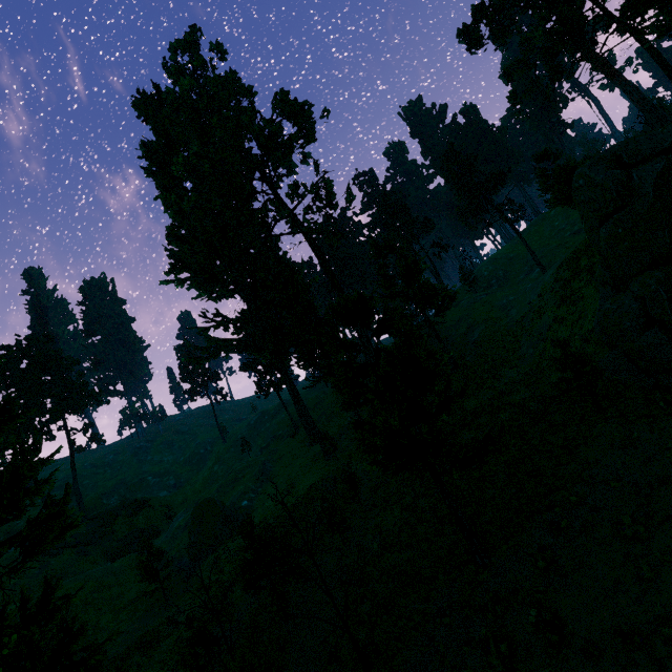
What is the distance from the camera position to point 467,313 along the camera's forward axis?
45781 millimetres

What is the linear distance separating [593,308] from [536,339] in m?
8.01

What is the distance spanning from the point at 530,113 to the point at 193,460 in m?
104

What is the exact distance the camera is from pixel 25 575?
136 feet

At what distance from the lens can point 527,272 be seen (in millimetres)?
54969

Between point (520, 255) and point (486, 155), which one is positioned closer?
point (520, 255)

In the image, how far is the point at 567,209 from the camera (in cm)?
6272

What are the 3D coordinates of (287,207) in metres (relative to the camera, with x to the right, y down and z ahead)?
(-6.72, -17.69, 46.22)

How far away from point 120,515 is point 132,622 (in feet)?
93.0

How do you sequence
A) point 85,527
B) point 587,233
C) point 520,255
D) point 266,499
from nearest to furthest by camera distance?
point 587,233 < point 266,499 < point 85,527 < point 520,255

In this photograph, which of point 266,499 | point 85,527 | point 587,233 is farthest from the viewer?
point 85,527

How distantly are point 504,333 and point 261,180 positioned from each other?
38.3 meters

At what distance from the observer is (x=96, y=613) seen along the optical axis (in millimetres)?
33156

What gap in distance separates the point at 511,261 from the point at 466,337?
30.3m

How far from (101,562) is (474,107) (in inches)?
4185

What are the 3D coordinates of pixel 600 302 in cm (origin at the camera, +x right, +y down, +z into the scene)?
(1466, -184, 1866)

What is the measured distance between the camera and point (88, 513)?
62156 millimetres

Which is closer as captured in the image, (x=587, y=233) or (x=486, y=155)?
(x=587, y=233)

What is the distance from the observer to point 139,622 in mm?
30141

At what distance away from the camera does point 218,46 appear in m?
47.1

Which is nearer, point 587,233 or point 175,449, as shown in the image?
point 587,233

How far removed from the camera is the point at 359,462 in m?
34.2

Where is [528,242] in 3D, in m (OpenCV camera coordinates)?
(36.95, -18.02, 64.44)
